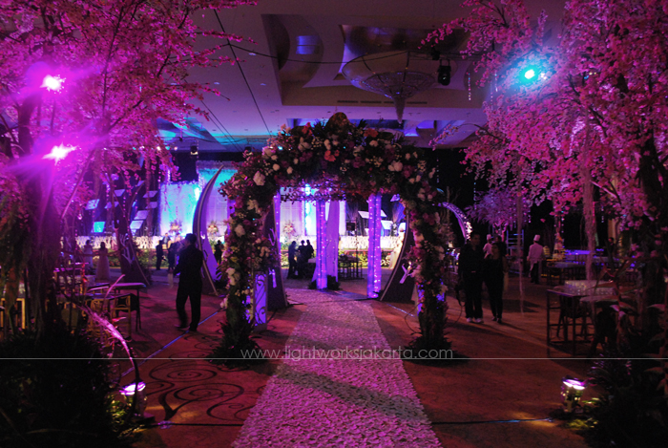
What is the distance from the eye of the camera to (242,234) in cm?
581

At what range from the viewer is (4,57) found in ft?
9.23

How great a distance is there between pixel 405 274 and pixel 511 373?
4857mm

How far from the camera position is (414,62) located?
32.5 ft

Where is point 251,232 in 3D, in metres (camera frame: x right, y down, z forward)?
(-1.13, 0.12, 5.93)

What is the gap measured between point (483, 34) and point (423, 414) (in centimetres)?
374

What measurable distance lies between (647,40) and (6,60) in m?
4.20

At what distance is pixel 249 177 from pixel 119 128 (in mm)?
2658

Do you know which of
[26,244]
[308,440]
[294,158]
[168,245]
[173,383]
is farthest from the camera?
[168,245]

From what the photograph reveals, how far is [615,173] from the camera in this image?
3.41 metres

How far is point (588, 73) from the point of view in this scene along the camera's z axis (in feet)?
12.4

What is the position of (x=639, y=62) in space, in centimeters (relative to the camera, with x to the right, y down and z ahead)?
(223, -118, 317)

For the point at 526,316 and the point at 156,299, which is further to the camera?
the point at 156,299

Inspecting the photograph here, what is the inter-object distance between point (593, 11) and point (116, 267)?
58.2 feet

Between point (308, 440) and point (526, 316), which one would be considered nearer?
point (308, 440)

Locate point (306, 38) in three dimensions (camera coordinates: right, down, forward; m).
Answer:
(-0.61, -4.16, 9.75)

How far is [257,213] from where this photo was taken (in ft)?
19.6

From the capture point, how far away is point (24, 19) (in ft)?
10.1

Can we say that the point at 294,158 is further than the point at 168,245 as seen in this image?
No

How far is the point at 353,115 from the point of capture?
13766 mm

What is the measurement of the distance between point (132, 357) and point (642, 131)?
4.01 m

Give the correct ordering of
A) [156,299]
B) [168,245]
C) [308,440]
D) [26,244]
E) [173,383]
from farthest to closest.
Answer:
[168,245], [156,299], [173,383], [308,440], [26,244]

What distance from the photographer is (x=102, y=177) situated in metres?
3.55
